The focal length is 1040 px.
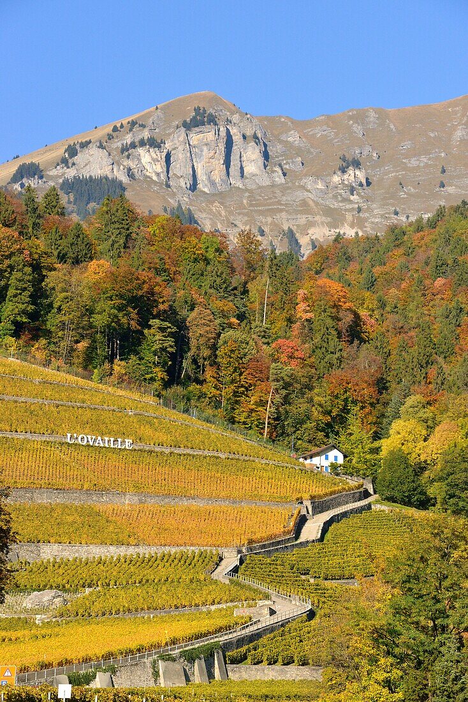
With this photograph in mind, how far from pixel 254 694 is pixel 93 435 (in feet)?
118

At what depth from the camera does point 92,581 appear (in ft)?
180

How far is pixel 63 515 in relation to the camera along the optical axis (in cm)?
6347

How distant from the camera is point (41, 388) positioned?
7788 centimetres

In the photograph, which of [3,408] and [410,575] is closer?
[410,575]

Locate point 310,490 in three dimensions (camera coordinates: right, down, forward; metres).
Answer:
(5.57, 10.18, 76.12)

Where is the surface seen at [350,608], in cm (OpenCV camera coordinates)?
(475, 1051, 4256)

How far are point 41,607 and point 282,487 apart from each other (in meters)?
28.0

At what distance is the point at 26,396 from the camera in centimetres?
7594

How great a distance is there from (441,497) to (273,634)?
111 feet

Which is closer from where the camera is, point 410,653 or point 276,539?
point 410,653

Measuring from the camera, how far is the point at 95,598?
169 ft

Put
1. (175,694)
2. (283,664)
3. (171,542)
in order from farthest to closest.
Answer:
1. (171,542)
2. (283,664)
3. (175,694)

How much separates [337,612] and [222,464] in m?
32.8

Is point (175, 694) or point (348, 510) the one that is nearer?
point (175, 694)

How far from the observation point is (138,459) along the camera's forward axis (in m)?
72.9

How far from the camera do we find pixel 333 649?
40.9m

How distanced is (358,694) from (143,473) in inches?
1459

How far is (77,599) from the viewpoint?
5156 cm

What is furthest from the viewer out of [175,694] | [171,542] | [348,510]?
[348,510]

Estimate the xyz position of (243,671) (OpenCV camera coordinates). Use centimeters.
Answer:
(39, 1366, 4441)

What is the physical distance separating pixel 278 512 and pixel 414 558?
93.6 feet

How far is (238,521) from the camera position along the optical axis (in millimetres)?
67625
